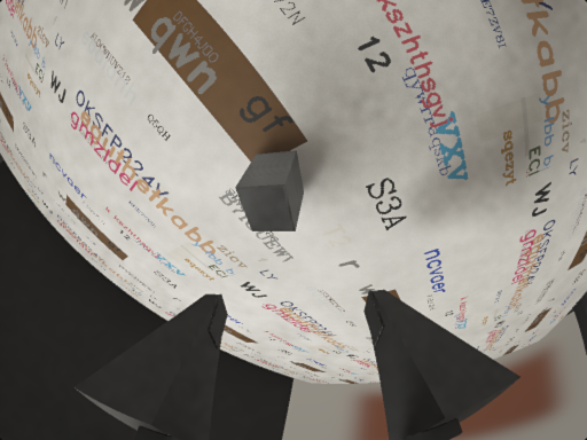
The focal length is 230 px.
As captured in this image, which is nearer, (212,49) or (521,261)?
(212,49)

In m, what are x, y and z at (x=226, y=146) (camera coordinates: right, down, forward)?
(-0.034, -0.038, 0.108)

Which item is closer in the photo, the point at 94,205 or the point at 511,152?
the point at 511,152

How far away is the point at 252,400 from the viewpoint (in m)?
0.562

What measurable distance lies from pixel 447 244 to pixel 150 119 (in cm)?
19.9

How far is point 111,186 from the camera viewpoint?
5.63 inches

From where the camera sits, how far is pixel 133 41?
0.069m

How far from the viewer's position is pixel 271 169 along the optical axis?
9.4 centimetres

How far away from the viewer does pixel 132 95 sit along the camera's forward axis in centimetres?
9.1

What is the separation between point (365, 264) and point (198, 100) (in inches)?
5.69

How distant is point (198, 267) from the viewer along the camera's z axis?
0.649 feet

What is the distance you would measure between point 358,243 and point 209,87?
122 mm

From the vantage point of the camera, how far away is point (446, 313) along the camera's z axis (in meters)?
0.194

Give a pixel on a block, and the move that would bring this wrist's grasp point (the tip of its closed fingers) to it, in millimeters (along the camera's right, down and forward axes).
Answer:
[272, 191], offset (-9, -51, -16)

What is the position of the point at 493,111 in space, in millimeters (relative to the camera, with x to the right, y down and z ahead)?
(93, -50, 68)

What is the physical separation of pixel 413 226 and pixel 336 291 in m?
0.091

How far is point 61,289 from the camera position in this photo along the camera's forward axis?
0.273 meters

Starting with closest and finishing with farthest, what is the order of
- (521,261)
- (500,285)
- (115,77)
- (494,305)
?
(115,77)
(521,261)
(500,285)
(494,305)
